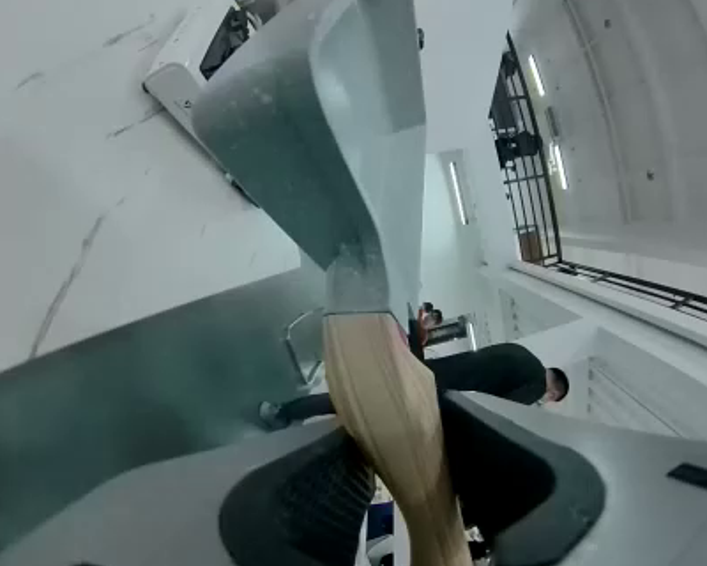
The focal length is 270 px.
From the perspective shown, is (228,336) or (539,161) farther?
(539,161)

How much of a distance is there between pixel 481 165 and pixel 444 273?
2.293 metres

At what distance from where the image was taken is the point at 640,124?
264.3 cm

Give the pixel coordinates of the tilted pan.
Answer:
(324, 99)

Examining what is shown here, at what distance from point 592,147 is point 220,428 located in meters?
7.684

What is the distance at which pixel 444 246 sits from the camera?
5.061m

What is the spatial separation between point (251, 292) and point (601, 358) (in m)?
2.699

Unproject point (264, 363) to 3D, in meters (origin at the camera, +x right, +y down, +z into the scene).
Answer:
(-0.569, 0.504, 1.677)

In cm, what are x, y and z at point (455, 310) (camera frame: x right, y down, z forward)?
(215.4, 61.4, 542.5)

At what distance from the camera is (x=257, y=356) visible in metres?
1.624

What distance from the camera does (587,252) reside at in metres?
4.432

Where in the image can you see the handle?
[396,469]

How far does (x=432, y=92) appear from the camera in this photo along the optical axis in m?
2.223

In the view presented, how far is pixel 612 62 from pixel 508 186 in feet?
12.309

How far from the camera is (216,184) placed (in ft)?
1.413

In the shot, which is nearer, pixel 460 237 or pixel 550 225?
pixel 550 225

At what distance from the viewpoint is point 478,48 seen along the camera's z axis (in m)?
2.008

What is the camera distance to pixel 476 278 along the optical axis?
517.6 centimetres
